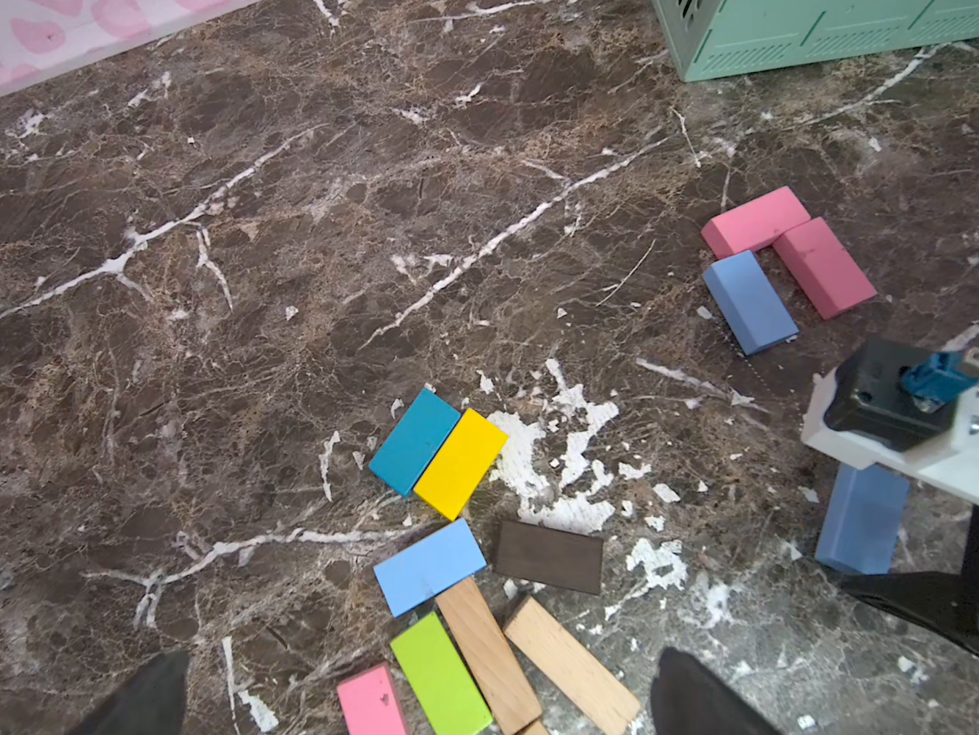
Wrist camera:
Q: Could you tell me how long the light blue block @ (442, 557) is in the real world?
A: About 59 millimeters
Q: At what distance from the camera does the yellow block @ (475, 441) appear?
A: About 304 millimeters
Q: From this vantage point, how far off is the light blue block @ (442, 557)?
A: About 285 millimeters
